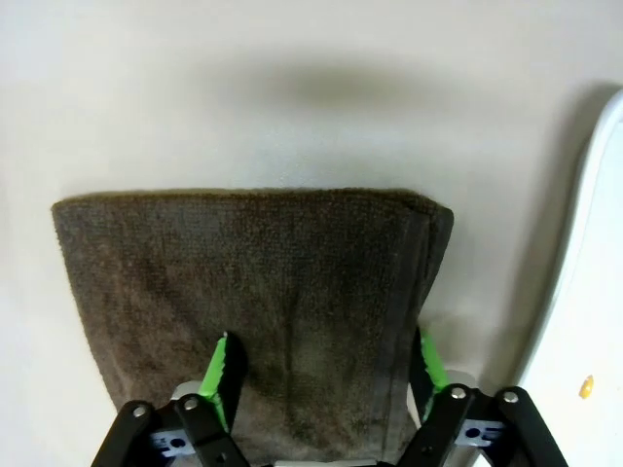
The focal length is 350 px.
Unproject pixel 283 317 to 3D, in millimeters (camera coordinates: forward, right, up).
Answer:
(137, -12, -30)

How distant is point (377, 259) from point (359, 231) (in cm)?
1.2

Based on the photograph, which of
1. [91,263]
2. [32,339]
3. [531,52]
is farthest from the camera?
[32,339]

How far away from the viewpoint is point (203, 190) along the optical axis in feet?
0.437

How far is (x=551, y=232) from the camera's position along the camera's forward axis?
0.431ft

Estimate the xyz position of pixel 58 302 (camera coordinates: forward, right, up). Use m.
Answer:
(0.154, -0.139, -0.033)

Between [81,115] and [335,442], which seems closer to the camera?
[81,115]

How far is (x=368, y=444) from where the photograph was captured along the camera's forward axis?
0.478 feet

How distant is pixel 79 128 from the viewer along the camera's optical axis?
0.414 feet

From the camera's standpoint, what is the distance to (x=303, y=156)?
0.128 meters

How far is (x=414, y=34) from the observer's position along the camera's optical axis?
0.365 feet

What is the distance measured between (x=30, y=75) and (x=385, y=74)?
16.5cm

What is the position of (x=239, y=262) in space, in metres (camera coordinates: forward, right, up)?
(0.133, -0.029, -0.008)

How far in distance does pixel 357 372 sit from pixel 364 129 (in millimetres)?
94

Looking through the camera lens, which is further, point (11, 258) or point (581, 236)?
point (11, 258)

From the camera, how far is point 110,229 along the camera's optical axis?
13.6cm

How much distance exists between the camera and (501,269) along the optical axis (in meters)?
0.138

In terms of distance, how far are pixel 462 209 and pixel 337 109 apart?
0.062 metres

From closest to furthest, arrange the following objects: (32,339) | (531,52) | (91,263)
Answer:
(531,52) < (91,263) < (32,339)

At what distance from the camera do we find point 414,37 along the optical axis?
112 mm

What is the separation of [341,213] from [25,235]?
0.164 meters

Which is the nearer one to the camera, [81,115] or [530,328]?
[81,115]

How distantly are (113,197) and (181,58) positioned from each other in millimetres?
65
